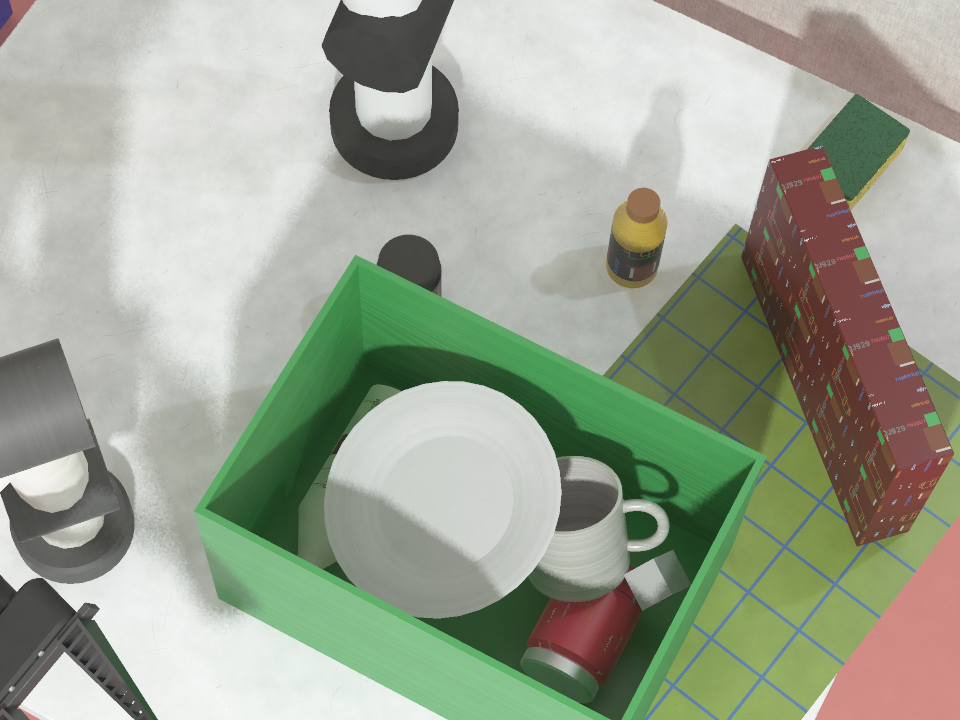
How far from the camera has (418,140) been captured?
6.846 ft

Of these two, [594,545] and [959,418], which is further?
[959,418]

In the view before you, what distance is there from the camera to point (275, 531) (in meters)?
1.952

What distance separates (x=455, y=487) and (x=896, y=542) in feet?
1.392

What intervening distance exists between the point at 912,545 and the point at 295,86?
2.434ft

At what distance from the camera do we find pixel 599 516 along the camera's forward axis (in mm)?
1883

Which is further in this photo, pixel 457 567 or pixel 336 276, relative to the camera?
pixel 336 276

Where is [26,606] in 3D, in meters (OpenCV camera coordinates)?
(-0.333, 0.181, 1.603)

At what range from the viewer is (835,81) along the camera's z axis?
2.261 m

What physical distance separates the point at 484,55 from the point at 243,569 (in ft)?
2.075

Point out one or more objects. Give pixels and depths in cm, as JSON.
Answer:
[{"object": "mug", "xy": [597, 546], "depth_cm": 179.8}, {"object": "plate", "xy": [442, 499], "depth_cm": 182.1}]

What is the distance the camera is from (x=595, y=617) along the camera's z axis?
1.847m

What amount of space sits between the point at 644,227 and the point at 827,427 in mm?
243

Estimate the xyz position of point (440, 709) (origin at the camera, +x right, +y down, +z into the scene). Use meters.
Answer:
(-0.034, 0.299, 1.870)

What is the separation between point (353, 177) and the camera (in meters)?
2.108

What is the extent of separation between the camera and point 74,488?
1.761m

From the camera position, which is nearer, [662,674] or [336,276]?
[662,674]

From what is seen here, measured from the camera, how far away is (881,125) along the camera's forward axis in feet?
6.901
